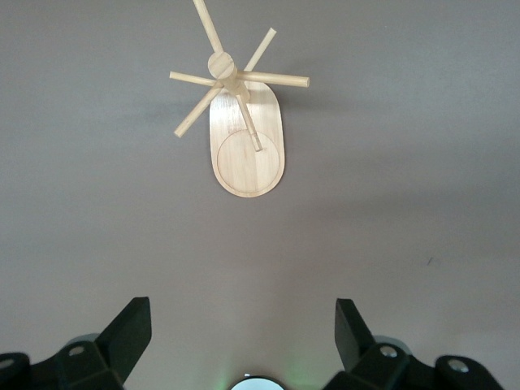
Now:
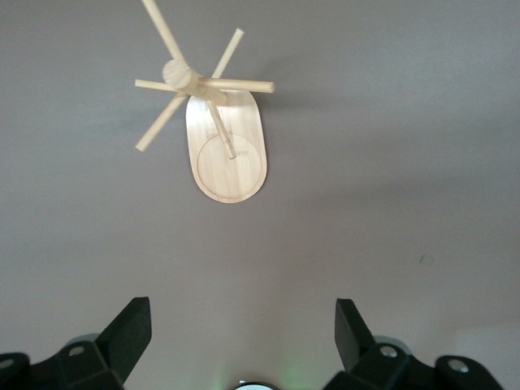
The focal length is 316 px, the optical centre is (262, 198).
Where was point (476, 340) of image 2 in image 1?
[479, 344]
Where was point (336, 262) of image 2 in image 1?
[346, 260]
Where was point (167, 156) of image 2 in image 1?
[189, 149]
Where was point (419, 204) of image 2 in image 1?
[430, 207]
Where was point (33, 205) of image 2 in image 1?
[56, 190]
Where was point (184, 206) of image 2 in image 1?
[202, 199]
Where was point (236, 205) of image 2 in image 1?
[252, 199]
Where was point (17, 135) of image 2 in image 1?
[45, 121]
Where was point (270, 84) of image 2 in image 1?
[307, 79]
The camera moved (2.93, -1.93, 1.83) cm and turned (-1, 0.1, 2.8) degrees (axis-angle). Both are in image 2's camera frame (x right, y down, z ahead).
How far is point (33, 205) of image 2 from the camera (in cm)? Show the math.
Match in image 1: (56, 190)
Lens distortion: small
Corrected for the turn = (56, 190) rotated by (1, -0.1, -2.8) degrees = (55, 195)
Parallax in x = 55 − 33 = 22 px
Pixels from centre = 55 − 262 = -207 px
Depth = (focal length × move right − pixels from centre × move ahead) ÷ parallax = (316 × 2.93 − (-207) × 1.83) ÷ 22 = (925.88 − (-378.81)) ÷ 22 = 1304.69 ÷ 22 = 59.3 cm
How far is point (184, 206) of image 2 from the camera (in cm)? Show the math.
Match in image 1: (202, 199)
Lens distortion: small
Corrected for the turn = (202, 199) rotated by (1, -0.1, -2.8) degrees = (201, 196)
Parallax in x = 201 − 184 = 17 px
Pixels from centre = 201 − 262 = -61 px
Depth = (focal length × move right − pixels from centre × move ahead) ÷ parallax = (316 × 2.93 − (-61) × 1.83) ÷ 17 = (925.88 − (-111.63)) ÷ 17 = 1037.51 ÷ 17 = 61.0 cm
